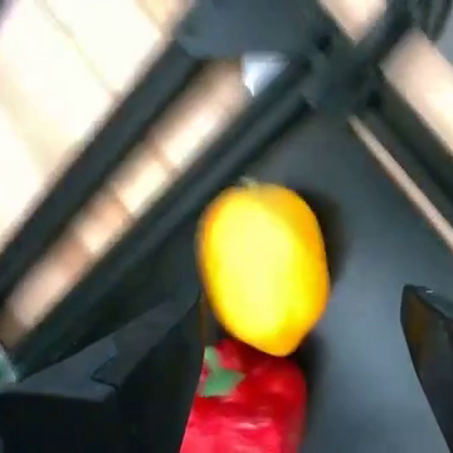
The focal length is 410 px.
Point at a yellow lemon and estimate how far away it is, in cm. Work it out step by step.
Location: (261, 243)
Opposite edges: (249, 185), (278, 355)
Size in pixels = √((278 − 249)² + (355 − 185)²) = 172 px
Actual size ≈ 7.7 cm
Distance = focal length × actual size / size in pixels = 410 × 7.7 / 172 = 18.4 cm
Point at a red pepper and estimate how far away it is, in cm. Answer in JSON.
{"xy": [247, 414], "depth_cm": 18.0}
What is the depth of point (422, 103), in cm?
18.3
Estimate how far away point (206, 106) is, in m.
0.227
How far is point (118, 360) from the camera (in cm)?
6.5
